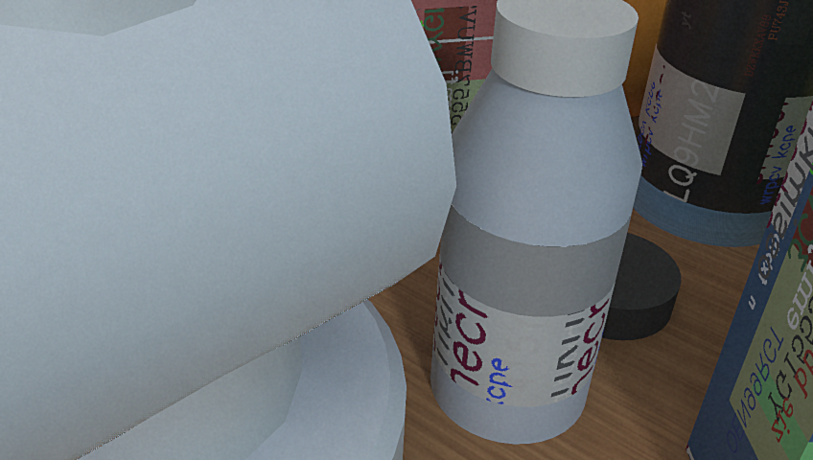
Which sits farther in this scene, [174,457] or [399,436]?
[399,436]

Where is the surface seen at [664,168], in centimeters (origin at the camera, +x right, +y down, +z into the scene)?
(9.3, -2.2, 29.9)

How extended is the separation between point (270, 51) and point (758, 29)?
18.2 centimetres

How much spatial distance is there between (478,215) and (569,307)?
0.106 feet

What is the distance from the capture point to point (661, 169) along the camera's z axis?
0.30 m

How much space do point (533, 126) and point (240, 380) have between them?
80mm

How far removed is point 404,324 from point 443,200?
10.7cm

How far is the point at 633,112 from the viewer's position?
0.36 metres

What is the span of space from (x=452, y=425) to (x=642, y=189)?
0.433ft

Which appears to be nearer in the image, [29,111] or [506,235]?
[29,111]

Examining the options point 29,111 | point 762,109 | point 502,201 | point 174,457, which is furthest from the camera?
point 762,109

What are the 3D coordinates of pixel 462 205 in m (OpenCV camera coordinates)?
(0.013, -0.006, 0.193)

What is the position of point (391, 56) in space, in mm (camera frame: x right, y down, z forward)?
(-3, -31, 147)

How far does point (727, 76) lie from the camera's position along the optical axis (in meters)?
0.27

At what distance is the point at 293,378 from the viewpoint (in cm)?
18.8

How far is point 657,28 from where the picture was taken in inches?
13.06

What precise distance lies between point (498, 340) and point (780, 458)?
6.7 cm

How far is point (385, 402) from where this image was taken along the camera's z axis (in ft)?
0.62

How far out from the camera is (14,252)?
4.27 inches

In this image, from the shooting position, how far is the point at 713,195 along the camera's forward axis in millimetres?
291

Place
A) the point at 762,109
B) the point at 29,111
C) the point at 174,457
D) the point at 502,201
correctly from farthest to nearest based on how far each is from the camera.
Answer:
the point at 762,109 > the point at 502,201 > the point at 174,457 > the point at 29,111

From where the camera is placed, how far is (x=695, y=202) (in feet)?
0.97
